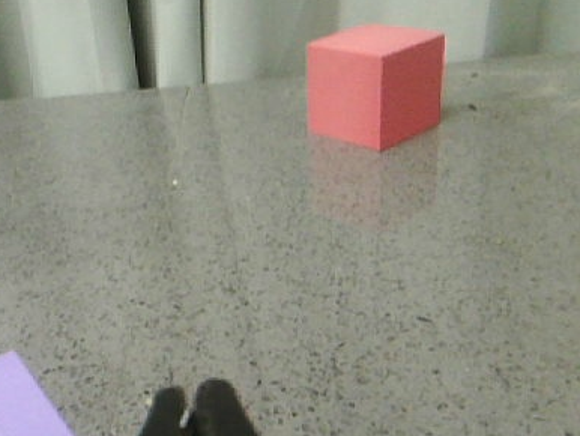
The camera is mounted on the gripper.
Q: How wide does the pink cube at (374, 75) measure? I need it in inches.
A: I'd say 3.3 inches.
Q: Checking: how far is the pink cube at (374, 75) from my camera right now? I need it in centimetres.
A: Somewhere near 44.3 centimetres.
